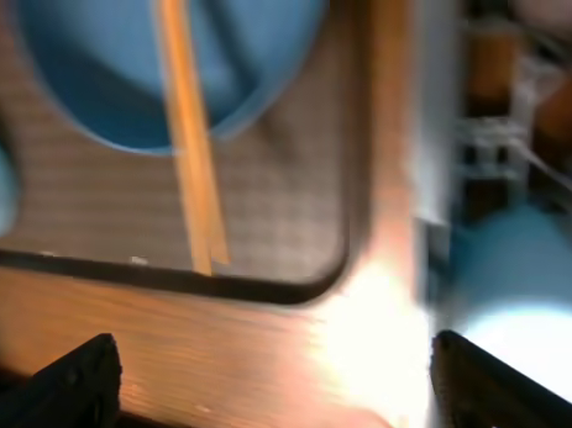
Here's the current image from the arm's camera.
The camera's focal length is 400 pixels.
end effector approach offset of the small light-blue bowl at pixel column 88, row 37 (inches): 8.6
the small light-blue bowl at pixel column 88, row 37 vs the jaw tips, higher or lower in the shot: higher
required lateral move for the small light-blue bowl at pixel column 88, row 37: left
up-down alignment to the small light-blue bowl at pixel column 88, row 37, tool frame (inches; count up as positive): 2.8
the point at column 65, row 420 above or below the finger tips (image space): below
